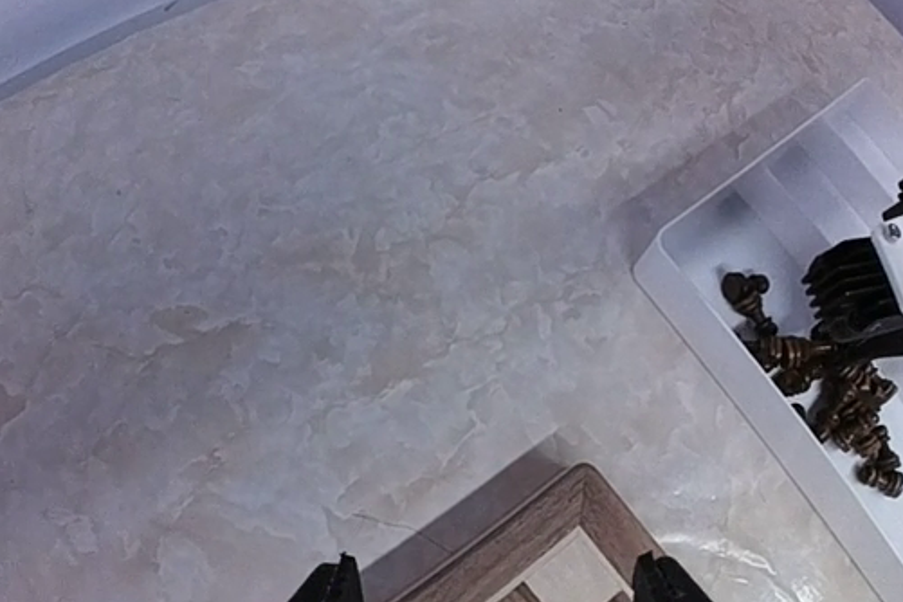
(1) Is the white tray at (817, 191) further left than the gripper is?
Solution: no
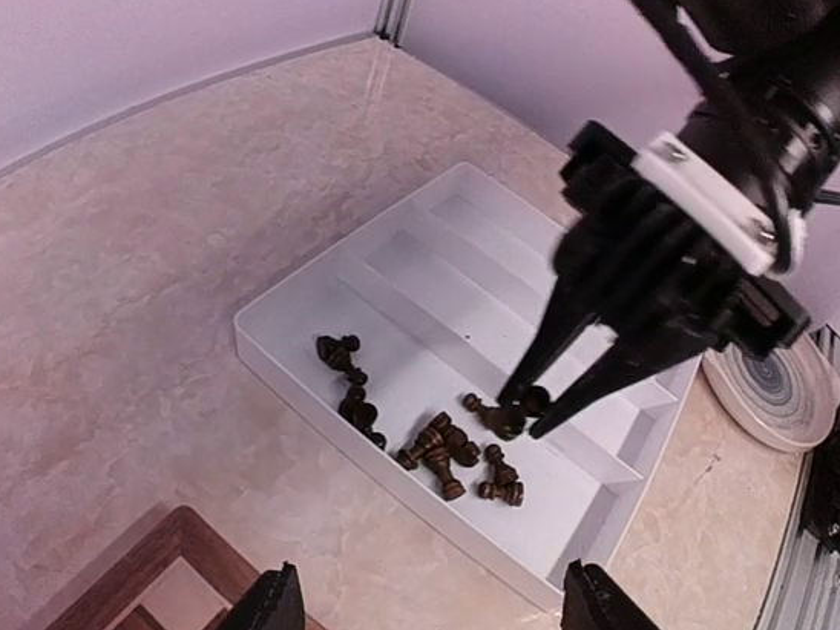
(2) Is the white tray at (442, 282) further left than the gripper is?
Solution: no
